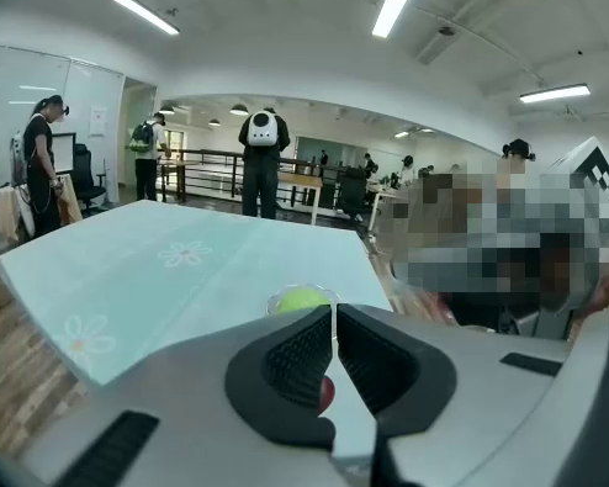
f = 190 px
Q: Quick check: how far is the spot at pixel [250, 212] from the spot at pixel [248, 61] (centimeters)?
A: Roughly 299.8 cm.
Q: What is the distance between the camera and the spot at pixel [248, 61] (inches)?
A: Roughly 95.3 in.
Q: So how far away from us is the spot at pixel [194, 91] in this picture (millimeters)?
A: Roughly 2715 mm.
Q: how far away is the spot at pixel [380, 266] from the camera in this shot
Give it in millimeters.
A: Roughly 2052 mm.
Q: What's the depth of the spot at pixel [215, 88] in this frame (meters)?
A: Roughly 2.685 m.
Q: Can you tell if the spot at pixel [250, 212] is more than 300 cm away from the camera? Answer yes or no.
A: No.
